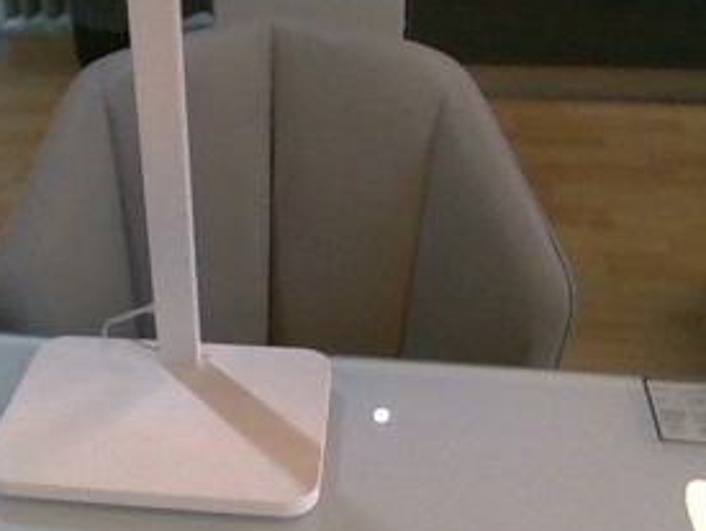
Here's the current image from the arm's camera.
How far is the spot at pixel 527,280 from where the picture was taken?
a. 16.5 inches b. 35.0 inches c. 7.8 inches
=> b. 35.0 inches
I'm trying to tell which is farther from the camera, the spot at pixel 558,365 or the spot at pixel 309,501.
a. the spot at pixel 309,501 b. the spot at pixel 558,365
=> b. the spot at pixel 558,365
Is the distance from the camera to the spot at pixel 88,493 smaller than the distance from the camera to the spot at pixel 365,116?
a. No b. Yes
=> b. Yes
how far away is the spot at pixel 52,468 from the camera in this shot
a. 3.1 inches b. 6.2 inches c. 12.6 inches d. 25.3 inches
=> d. 25.3 inches
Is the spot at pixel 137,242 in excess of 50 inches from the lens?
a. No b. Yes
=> a. No
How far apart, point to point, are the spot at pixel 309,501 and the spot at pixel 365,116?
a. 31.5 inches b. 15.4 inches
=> b. 15.4 inches
